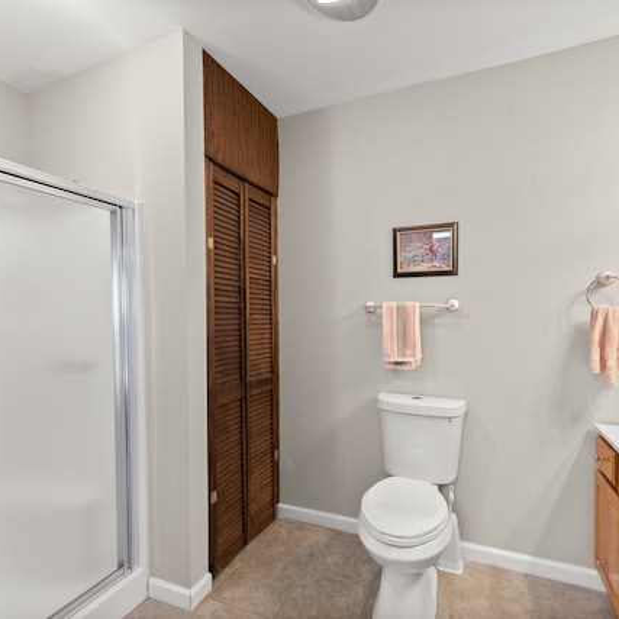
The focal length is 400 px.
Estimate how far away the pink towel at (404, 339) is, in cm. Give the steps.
Endpoints: (401, 301), (403, 369)
Real size ~ 34.0 cm
Size in pixels = sqrt((403 - 401)**2 + (369 - 301)**2) = 68 px
Distance from the camera = focal length * real size / size in pixels = 400 * 34.0 / 68 = 200.0 cm
